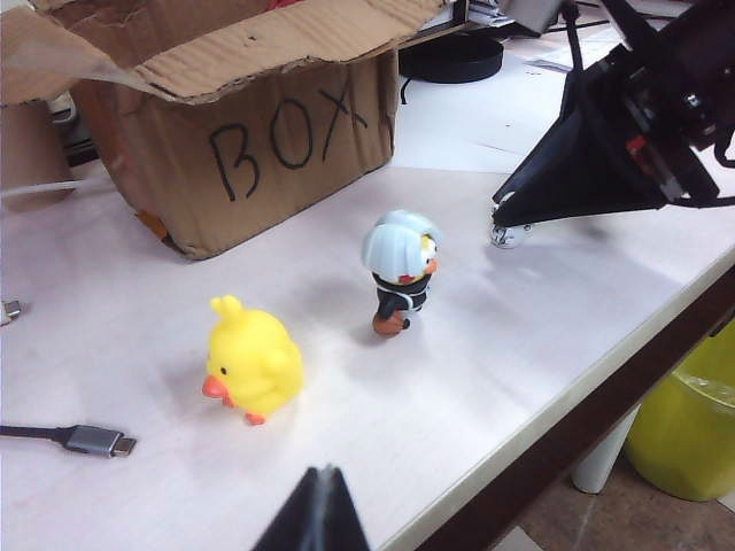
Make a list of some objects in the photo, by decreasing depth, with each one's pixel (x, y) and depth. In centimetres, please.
1. yellow-green trash bin: [681, 439], 81.3 cm
2. black round object: [474, 55], 54.5 cm
3. cardboard box: [218, 122], 29.9 cm
4. penguin figurine: [400, 250], 23.9 cm
5. yellow chick toy: [254, 365], 21.3 cm

